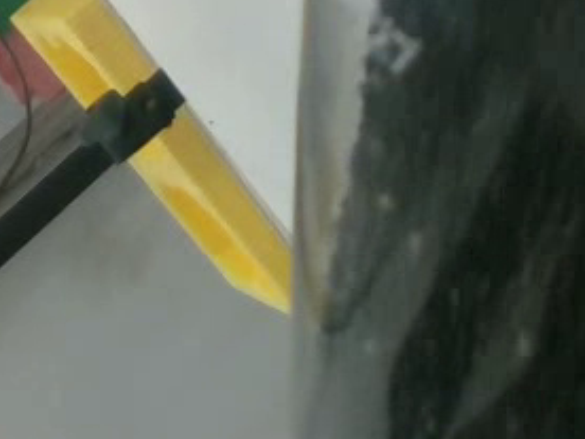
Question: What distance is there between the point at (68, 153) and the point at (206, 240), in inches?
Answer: Straight line: 11.4in.

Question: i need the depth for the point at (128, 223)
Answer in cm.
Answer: Its depth is about 160.6cm.

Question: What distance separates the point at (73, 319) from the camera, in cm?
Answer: Somewhere near 149.4cm.

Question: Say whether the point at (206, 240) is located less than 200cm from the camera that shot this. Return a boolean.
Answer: true

